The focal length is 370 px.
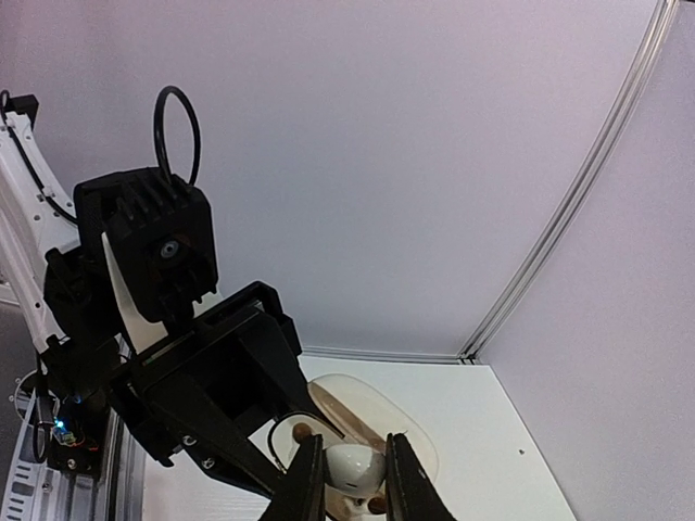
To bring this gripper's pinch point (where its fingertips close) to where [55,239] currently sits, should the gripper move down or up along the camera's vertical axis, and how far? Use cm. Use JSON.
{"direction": "up", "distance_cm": 6.8}

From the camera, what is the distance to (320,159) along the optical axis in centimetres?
50.9

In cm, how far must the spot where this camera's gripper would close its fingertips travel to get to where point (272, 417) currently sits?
10.9

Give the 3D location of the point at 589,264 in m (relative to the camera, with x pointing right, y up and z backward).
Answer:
(0.463, -0.009, -0.612)

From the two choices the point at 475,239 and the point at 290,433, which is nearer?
the point at 290,433

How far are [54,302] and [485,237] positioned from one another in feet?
2.187

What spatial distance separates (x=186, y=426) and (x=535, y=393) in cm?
73.5

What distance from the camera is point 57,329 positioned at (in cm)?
28.6

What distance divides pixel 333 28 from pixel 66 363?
487 mm

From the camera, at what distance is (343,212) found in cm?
56.7

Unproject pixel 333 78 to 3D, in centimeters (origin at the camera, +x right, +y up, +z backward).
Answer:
(-2.0, 23.7, -44.6)

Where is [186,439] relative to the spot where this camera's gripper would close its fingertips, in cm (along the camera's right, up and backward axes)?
(-7.1, -2.4, -4.3)

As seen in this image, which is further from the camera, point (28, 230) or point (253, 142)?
point (253, 142)

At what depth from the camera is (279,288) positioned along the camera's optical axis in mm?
622

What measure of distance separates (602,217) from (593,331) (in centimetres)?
21.8

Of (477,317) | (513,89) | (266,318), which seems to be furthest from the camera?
(477,317)

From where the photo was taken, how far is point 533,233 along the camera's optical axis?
700mm

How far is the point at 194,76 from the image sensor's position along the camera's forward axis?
399 mm

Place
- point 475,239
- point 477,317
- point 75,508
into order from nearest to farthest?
point 75,508, point 475,239, point 477,317

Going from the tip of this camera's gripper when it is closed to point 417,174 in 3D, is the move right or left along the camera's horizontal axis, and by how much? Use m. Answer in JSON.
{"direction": "right", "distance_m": 0.105}

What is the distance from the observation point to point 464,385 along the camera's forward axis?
714mm

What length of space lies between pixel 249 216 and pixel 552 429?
0.682 meters

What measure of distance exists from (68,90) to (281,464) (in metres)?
0.513

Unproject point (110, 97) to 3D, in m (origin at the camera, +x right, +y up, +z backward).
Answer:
(-0.310, 0.211, -0.379)

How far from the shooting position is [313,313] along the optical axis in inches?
26.46

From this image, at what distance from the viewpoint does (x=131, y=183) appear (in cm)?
10.8
